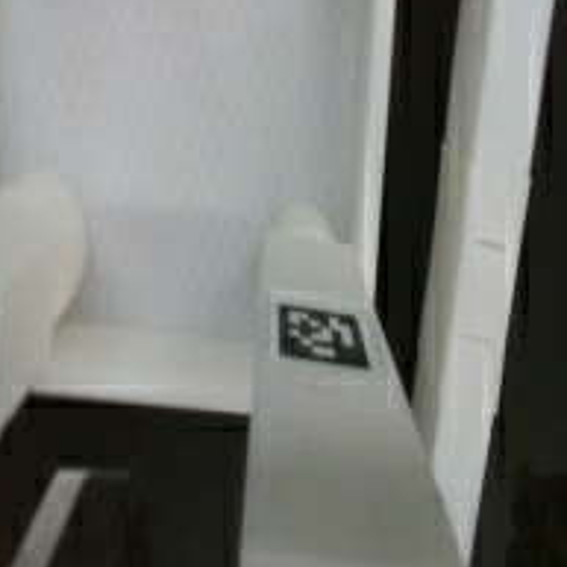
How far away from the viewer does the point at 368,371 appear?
9.9 centimetres

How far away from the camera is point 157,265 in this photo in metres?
0.192

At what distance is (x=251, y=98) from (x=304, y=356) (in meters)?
0.096

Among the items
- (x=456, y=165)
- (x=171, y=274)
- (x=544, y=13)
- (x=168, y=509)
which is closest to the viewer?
(x=544, y=13)

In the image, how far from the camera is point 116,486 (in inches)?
3.20

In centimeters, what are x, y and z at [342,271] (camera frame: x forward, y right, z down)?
(13.9, 1.8, -0.2)

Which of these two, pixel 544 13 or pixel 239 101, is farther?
pixel 239 101

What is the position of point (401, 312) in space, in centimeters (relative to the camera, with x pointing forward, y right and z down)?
(19.7, 5.0, 0.7)

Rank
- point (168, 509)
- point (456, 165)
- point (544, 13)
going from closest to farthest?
point (544, 13) → point (456, 165) → point (168, 509)

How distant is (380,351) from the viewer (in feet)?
0.348

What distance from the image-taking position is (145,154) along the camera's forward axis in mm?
184

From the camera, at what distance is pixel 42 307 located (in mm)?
161

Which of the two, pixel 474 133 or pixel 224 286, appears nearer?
pixel 474 133

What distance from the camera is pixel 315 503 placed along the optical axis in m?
0.070

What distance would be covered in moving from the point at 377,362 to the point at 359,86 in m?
0.085

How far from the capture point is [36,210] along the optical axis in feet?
0.549

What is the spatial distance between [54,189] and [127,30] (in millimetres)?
44

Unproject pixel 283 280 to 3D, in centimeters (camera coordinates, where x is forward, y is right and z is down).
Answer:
(12.9, 0.0, 0.0)

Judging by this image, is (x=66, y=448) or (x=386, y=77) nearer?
(x=386, y=77)

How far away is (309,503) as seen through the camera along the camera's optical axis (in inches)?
2.75

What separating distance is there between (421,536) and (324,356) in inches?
1.45

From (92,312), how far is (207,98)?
0.070 metres
